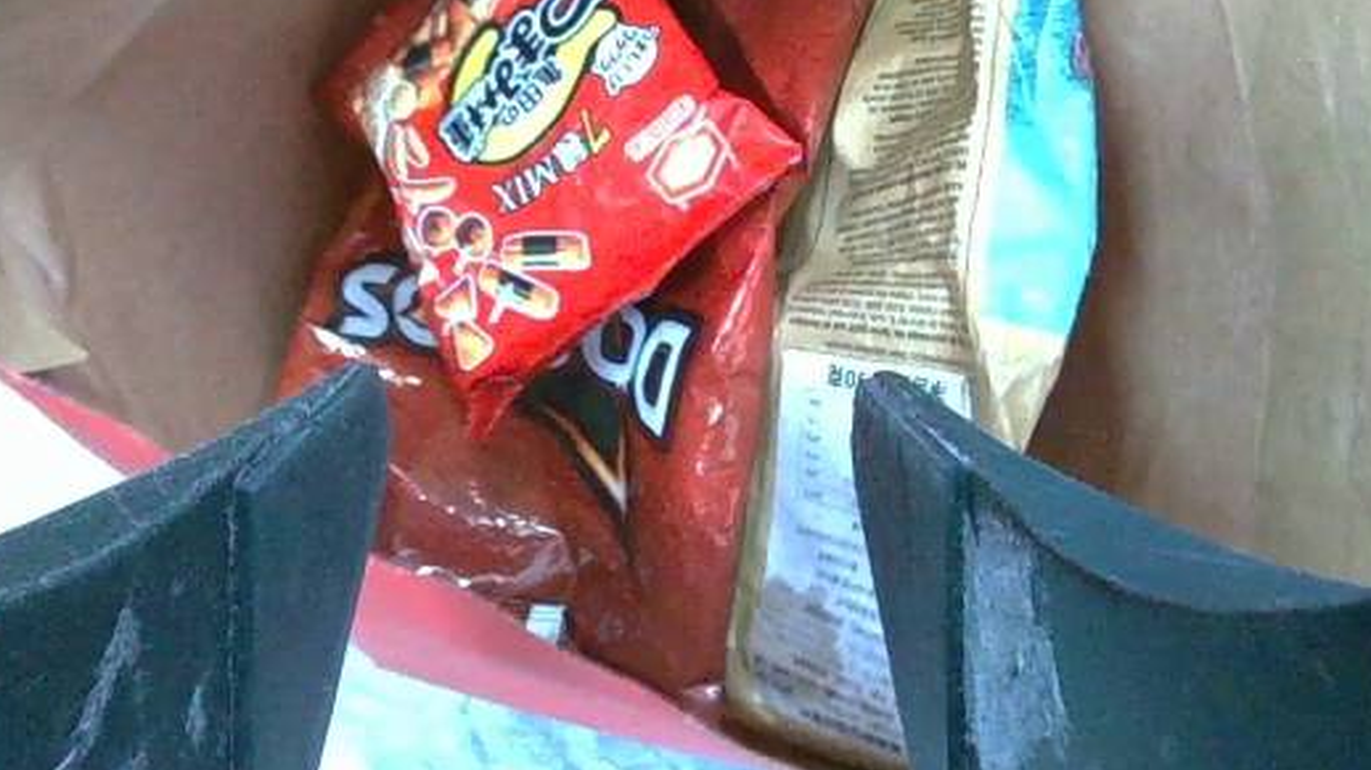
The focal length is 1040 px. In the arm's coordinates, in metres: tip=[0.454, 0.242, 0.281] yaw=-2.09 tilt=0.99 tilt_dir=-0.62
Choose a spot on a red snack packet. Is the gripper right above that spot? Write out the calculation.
Red snack packet: pixel (562, 144)
Where the gripper would land: (569, 373)
Gap right in the image: about -0.005 m
Gap up in the image: about 0.056 m
Image right, in the arm's axes = (cos(yaw), sin(yaw)) = (cos(-2.09), sin(-2.09)) = (-0.496, -0.868)
Image up, in the arm's axes = (-sin(yaw), cos(yaw)) = (0.868, -0.496)
Move = gap right * image right + gap up * image up = -0.005 * (-0.496, -0.868) + 0.056 * (0.868, -0.496) = (0.051, -0.023) m
Goal = tip + move = (0.454, 0.242) + (0.051, -0.023) = (0.505, 0.219) m
Distance to move = sqrt(0.051^2 + (-0.023)^2) = 0.056 m
Lined up (within 0.02 m)? 0.056 >= 0.02, so no
